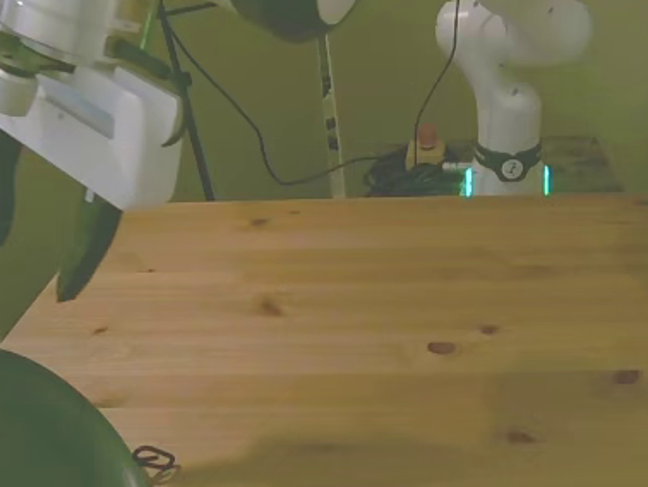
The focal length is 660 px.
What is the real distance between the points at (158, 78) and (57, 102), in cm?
7.8
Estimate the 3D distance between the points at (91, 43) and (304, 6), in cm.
13.1
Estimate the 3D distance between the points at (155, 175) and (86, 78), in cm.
7.2
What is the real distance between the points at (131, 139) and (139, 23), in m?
0.08
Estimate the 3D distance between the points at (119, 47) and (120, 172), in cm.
7.8
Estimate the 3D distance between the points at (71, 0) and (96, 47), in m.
0.03
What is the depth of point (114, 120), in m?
0.41
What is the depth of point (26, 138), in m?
0.45
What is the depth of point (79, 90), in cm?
41.8
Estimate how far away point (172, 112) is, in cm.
40.2
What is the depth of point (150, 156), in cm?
40.5
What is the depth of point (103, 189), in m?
0.42
